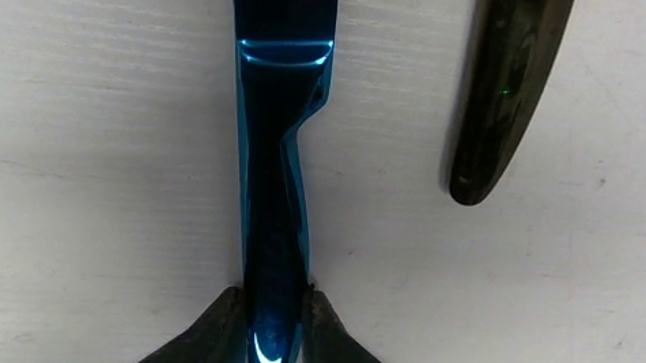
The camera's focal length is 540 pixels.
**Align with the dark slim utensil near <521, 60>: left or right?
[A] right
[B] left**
[A]

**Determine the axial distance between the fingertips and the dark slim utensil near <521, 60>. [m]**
0.014 m

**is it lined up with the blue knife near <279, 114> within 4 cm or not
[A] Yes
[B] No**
[B]

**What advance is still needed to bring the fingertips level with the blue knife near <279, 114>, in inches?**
0.4 in

